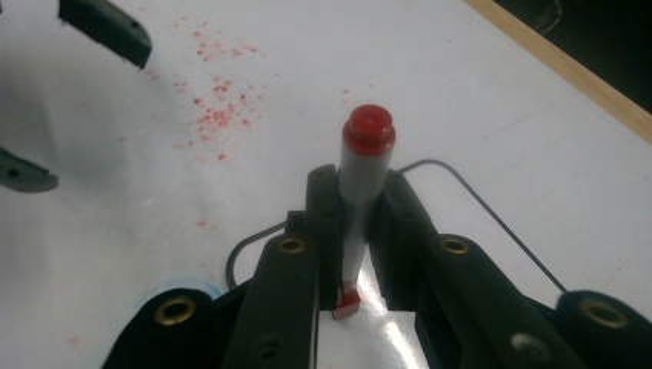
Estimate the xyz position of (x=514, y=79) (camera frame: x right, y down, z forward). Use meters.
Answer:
(0.178, -0.099, 0.314)

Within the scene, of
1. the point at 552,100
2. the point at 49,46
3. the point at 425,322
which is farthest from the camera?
the point at 552,100

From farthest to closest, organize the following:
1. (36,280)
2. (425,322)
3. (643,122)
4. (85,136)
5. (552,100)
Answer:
(643,122) → (552,100) → (85,136) → (36,280) → (425,322)

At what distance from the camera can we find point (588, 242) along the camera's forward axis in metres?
0.22

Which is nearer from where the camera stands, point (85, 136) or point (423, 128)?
point (85, 136)

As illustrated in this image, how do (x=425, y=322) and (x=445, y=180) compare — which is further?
(x=445, y=180)

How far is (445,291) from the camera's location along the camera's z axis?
0.06 m

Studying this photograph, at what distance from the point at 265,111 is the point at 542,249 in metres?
0.20

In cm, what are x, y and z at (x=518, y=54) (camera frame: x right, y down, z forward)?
(19.9, -13.4, 34.2)

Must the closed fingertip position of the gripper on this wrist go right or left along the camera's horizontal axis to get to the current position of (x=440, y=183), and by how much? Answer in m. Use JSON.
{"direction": "right", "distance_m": 0.066}

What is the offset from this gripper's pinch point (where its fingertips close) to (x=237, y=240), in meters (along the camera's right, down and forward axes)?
(-0.054, 0.023, 0.060)

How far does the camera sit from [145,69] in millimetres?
230

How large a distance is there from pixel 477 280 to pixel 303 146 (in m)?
0.17

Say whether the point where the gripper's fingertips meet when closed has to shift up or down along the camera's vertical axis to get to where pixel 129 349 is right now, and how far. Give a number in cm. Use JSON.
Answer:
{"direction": "down", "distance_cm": 1.9}

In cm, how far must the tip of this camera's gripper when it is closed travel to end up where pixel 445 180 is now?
13.0

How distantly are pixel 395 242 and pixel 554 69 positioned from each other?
0.39m

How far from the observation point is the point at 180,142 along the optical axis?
0.20 metres

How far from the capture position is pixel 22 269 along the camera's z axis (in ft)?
0.48

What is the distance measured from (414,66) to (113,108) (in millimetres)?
234

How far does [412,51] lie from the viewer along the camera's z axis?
30.6cm

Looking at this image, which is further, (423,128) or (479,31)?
(479,31)

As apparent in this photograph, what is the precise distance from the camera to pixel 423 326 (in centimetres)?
7.4

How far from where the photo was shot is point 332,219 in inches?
3.19

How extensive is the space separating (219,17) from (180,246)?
0.21 metres

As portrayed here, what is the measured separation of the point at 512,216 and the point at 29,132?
29.4 centimetres

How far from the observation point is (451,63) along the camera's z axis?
1.010ft

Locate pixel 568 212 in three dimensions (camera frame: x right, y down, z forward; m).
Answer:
(0.168, 0.020, 0.229)
